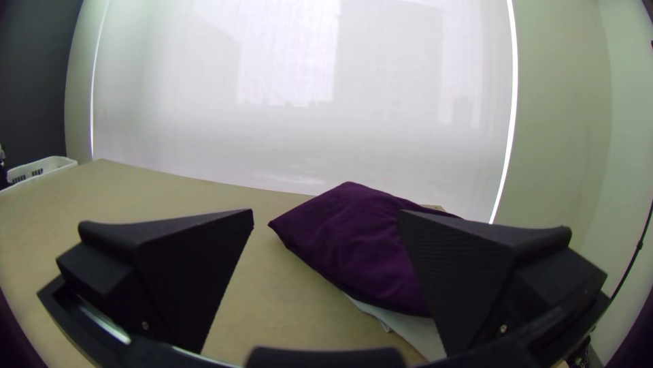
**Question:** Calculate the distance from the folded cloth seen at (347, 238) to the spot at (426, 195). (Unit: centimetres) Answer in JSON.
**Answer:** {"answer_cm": 48.5}

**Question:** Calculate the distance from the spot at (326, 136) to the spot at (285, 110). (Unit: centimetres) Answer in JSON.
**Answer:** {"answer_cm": 14.1}

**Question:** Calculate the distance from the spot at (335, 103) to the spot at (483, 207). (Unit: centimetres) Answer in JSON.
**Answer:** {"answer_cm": 60.7}

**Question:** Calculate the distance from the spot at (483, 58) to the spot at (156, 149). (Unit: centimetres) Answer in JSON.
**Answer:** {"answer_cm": 118.4}

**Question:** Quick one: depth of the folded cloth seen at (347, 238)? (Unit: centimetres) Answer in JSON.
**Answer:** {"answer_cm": 26.9}

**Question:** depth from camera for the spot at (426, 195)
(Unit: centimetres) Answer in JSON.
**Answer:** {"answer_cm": 66.5}

